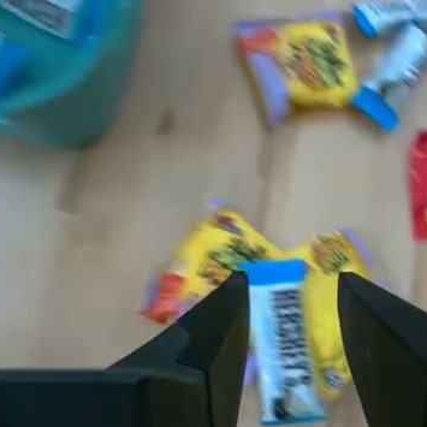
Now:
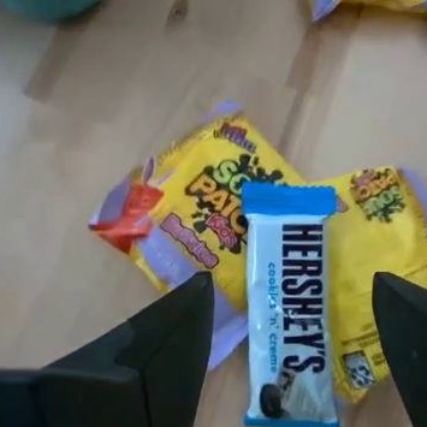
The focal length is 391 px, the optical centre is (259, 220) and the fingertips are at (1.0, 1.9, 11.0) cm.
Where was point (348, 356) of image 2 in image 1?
[325, 370]
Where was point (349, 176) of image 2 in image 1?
[309, 242]
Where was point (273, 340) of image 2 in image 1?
[275, 369]
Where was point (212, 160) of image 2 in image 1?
[213, 247]
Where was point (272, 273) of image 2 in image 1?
[268, 325]
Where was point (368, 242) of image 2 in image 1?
[328, 290]
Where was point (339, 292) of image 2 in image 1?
[315, 329]
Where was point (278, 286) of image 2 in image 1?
[273, 333]
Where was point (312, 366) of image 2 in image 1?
[302, 381]
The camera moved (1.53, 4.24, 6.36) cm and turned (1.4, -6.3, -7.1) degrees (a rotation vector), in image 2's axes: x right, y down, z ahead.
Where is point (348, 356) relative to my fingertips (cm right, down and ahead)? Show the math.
In image 1: (325, 370)
Lens distortion: small
Corrected for the turn = (325, 370) rotated by (-1.4, 6.3, 7.1) degrees = (351, 395)
Disparity in y = 395 − 356 = 39 px
Pixels from centre = 395 − 220 = 175 px
Depth = (focal length × move down − pixels from centre × move ahead) / disparity = (391 × 4.24 − 175 × 6.36) / 39 = (1657.84 − 1113) / 39 = 544.84 / 39 = 14.0 cm
Right of the camera = (x − centre x) × depth / focal length = (348 − 259) × 14.0 / 391 = 3.2 cm
Down from the camera = (y − centre y) × depth / focal length = (356 − 220) × 14.0 / 391 = 4.9 cm
Offset = (right, down, depth) − fingertips = (3.2, 4.9, 14.0) − (1.0, 1.9, 11.0) = (2.2, 3.0, 3.0) cm
Between the fingers? no
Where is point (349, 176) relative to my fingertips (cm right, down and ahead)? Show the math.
In image 1: (309, 242)
Lens distortion: small
Corrected for the turn = (309, 242) rotated by (-1.4, 6.3, 7.1) degrees = (350, 261)
Disparity in y = 261 − 176 = 85 px
Pixels from centre = 261 − 220 = 41 px
Depth = (focal length × move down − pixels from centre × move ahead) / disparity = (391 × 4.24 − 41 × 6.36) / 85 = (1657.84 − 260.76) / 85 = 1397.08 / 85 = 16.4 cm
Right of the camera = (x − centre x) × depth / focal length = (349 − 259) × 16.4 / 391 = 3.8 cm
Down from the camera = (y − centre y) × depth / focal length = (176 − 220) × 16.4 / 391 = -1.8 cm
Offset = (right, down, depth) − fingertips = (3.8, -1.8, 16.4) − (1.0, 1.9, 11.0) = (2.8, -3.7, 5.4) cm
Between the fingers? no
